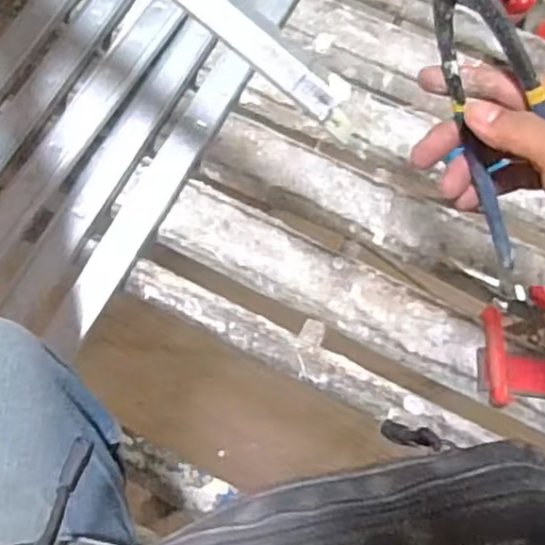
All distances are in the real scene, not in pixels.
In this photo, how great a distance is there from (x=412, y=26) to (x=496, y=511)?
686mm

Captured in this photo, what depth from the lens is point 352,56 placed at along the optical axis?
814 mm

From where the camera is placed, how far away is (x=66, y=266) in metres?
0.697

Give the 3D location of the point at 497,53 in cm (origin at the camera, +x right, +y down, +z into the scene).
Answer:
(26.7, -26.5, 81.5)

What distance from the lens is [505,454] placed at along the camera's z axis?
278 mm

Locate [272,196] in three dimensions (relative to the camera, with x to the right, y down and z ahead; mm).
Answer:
(-2, -88, 768)

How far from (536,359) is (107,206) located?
0.475 meters

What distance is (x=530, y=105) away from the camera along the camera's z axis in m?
0.367

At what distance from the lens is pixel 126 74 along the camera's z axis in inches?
28.63

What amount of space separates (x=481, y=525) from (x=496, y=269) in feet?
1.766

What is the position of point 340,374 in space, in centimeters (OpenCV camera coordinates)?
(6.6, 10.0, 71.7)

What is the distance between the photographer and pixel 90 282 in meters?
0.699

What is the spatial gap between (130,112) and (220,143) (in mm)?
109

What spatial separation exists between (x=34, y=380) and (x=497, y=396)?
52.1 centimetres

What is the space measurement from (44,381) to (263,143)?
513mm

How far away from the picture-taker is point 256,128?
77.7 centimetres

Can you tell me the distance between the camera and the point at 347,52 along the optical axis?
81.4 cm

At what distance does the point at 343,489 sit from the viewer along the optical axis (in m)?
0.281
